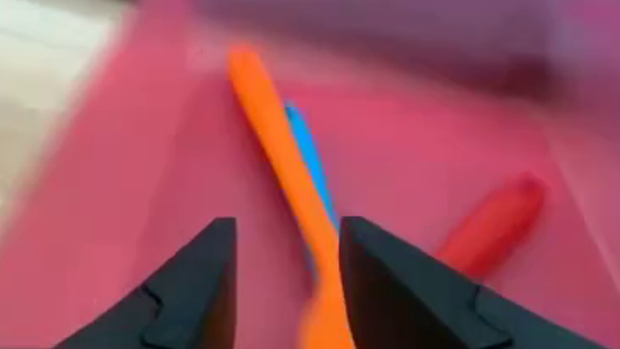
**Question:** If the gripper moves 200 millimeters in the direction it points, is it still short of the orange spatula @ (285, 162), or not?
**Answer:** no

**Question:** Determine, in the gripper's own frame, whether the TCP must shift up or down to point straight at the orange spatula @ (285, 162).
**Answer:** down

